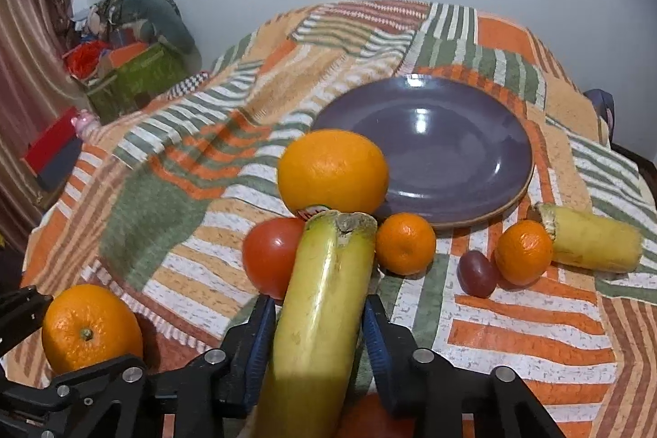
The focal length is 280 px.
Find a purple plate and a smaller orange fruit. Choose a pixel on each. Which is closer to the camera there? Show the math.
Purple plate: at (458, 153), depth ~ 19.7 cm
Smaller orange fruit: at (405, 237), depth ~ 13.9 cm
Depths: 13.9 < 19.7
Answer: smaller orange fruit
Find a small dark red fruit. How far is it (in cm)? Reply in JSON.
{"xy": [478, 276], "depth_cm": 12.9}
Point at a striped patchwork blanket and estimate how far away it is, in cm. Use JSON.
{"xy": [161, 200], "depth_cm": 22.4}
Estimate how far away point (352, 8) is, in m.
0.401
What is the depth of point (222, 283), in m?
0.161
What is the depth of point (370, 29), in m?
0.370
